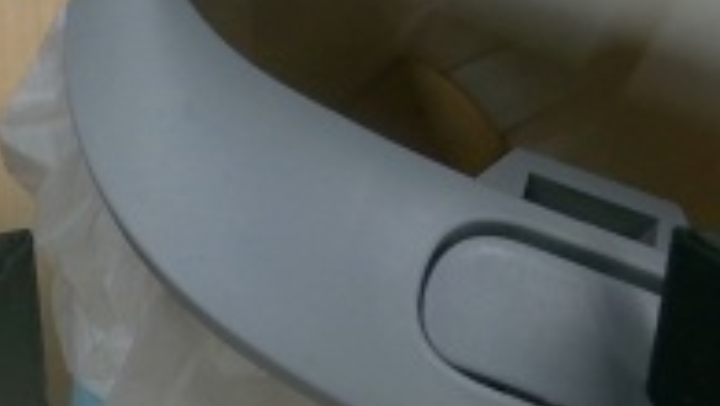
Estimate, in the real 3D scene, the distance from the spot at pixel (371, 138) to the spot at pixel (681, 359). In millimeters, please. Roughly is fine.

The distance is about 51 millimeters.

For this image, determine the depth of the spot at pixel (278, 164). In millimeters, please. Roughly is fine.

I'd estimate 112 millimeters.

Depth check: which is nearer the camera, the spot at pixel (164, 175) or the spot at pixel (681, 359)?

The spot at pixel (681, 359).

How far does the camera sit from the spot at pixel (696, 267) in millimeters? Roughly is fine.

I'd estimate 83 millimeters.

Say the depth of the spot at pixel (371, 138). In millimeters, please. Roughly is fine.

Maybe 117 millimeters.

